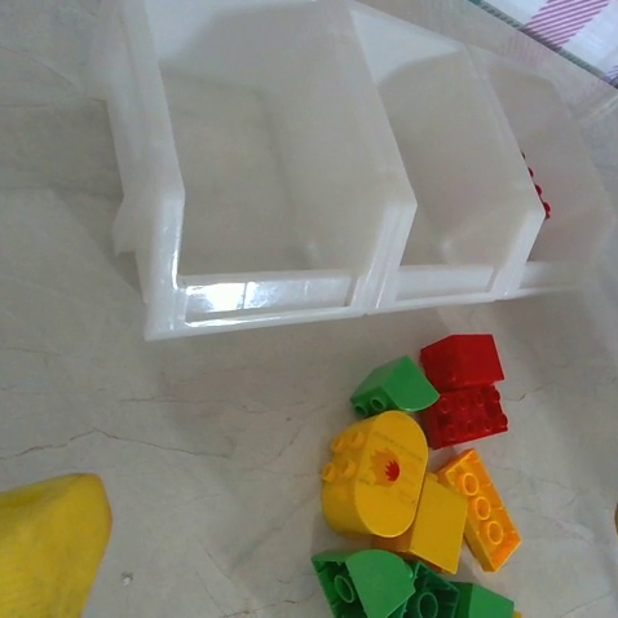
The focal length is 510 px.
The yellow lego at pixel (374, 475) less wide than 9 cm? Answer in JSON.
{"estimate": true}
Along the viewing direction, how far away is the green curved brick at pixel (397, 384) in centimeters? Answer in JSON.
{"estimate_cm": 27.7}
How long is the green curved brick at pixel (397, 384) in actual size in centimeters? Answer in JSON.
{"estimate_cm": 4.4}
